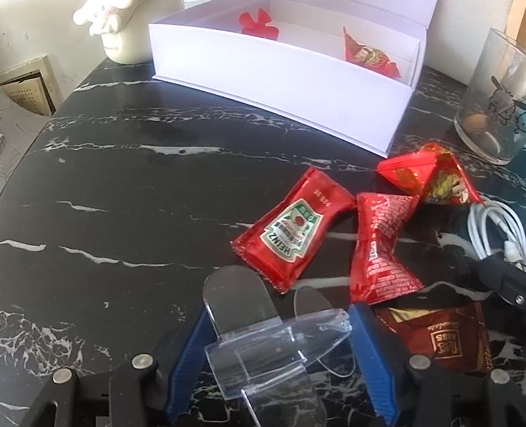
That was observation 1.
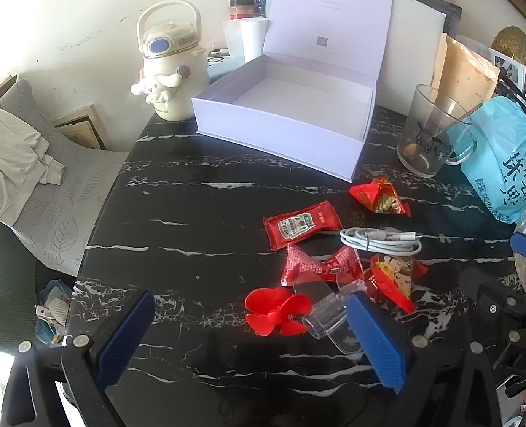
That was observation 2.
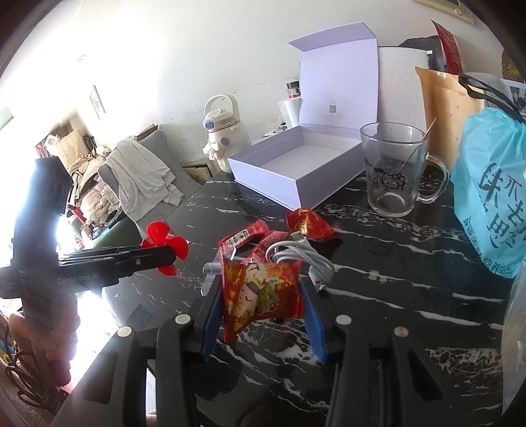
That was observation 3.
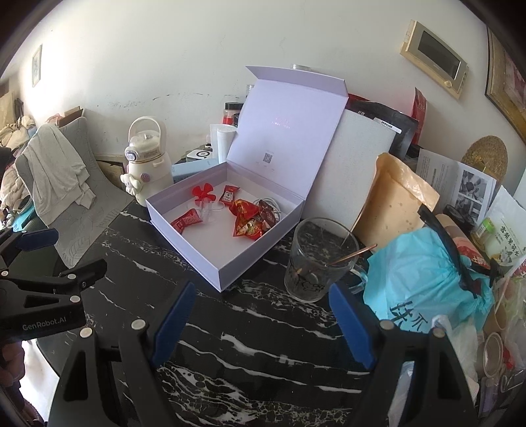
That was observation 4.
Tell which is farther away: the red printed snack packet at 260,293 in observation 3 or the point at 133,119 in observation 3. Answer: the point at 133,119 in observation 3
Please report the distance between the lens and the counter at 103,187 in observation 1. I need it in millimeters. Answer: Around 168mm.
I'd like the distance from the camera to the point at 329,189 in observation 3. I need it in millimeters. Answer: 300mm from the camera.
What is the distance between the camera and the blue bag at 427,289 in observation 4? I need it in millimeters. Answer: I'd say 166mm.
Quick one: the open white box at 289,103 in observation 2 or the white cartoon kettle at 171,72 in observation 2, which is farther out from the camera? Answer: Looks like the open white box.
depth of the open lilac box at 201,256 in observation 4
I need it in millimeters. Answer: It's about 271mm away.
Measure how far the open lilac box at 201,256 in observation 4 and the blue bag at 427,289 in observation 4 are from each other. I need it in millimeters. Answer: Roughly 296mm in a straight line.
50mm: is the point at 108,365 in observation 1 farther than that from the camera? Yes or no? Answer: yes
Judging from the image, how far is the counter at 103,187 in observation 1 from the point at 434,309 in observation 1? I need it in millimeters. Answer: Around 212mm, point to point.
